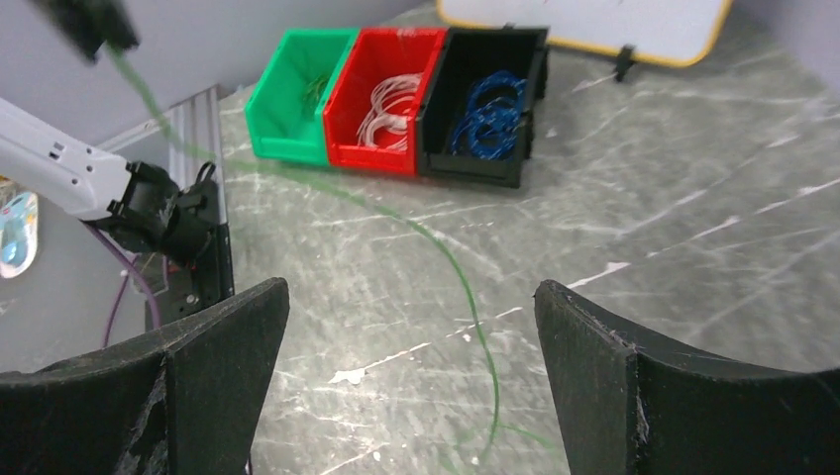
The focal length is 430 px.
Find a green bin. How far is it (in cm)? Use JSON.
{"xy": [284, 108], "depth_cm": 60.8}
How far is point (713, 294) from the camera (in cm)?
39.4
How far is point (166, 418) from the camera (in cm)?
7.9
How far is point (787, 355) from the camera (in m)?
0.36
